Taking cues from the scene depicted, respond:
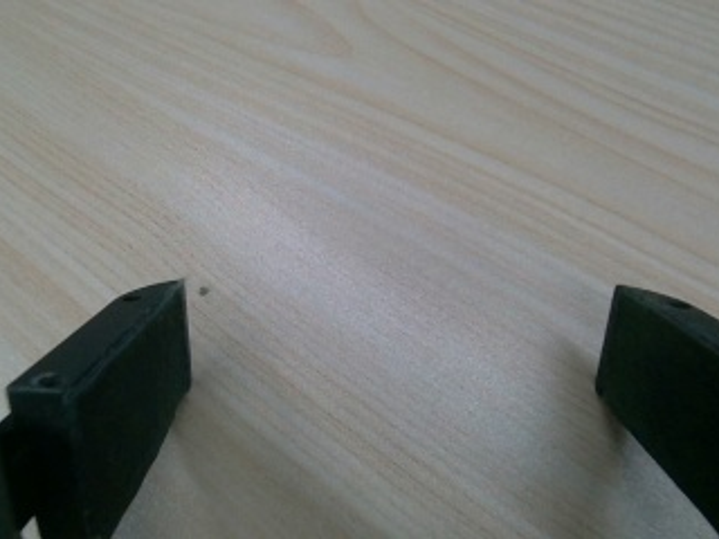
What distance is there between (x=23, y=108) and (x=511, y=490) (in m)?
0.160

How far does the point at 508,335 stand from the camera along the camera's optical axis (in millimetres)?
108

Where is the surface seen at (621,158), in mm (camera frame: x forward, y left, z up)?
(133, -70, 30)

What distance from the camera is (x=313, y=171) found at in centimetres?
12.8

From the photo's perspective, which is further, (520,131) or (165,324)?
(520,131)

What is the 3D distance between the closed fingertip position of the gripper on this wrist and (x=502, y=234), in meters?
0.034

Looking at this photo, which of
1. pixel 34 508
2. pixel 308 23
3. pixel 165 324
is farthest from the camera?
pixel 308 23

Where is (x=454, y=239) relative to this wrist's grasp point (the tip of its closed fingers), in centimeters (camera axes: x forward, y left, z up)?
(0.7, -1.8, 1.4)

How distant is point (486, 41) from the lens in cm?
15.4

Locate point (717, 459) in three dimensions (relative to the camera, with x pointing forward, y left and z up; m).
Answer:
(0.065, -0.047, -0.025)

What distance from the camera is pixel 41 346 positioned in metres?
0.104

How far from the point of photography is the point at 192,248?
0.117 metres

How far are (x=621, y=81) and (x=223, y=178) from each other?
120mm

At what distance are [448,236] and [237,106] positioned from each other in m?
0.071

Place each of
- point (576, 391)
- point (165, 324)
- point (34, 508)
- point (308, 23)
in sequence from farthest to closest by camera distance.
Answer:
point (308, 23)
point (576, 391)
point (165, 324)
point (34, 508)

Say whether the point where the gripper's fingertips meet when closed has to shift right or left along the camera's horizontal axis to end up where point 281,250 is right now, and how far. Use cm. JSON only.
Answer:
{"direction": "left", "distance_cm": 2.4}

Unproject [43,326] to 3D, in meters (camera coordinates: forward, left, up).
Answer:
(0.106, 0.071, -0.013)

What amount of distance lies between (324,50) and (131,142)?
6.4 cm

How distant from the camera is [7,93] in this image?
0.140m

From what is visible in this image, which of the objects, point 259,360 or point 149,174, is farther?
point 149,174

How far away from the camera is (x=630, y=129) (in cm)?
13.8

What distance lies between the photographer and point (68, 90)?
0.463 ft

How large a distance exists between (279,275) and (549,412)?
2.56 inches

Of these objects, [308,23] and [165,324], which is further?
[308,23]

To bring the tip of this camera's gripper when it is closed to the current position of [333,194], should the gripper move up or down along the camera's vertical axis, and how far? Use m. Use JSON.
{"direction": "up", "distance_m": 0.026}

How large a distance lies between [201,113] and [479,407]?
0.352 feet

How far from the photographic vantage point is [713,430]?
0.066 metres
